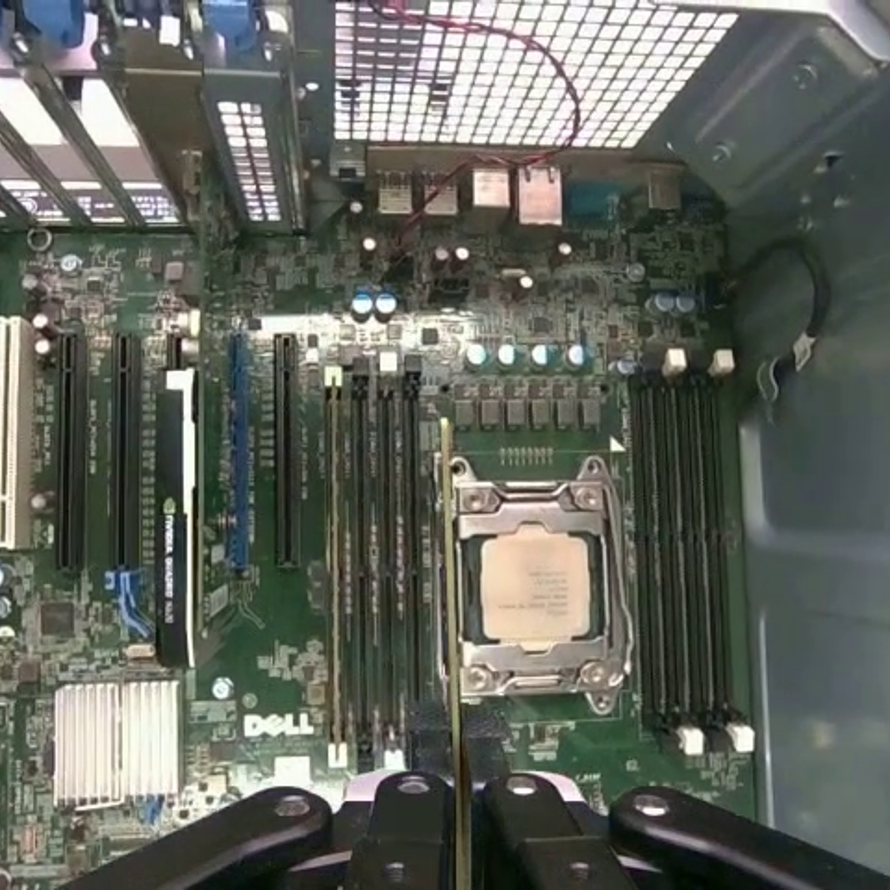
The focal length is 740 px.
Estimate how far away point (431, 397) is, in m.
0.297
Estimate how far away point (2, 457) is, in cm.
26.7
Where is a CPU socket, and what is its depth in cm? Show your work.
Location: (544, 622)
Edges: (539, 483), (547, 694)
Span in the image = sqrt((547 - 539)^2 + (694 - 483)^2) = 211 px
Actual span ≈ 8.3 cm
Distance = focal length * actual span / span in the image = 740 * 8.3 / 211 = 29.1 cm
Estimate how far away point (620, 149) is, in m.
0.274
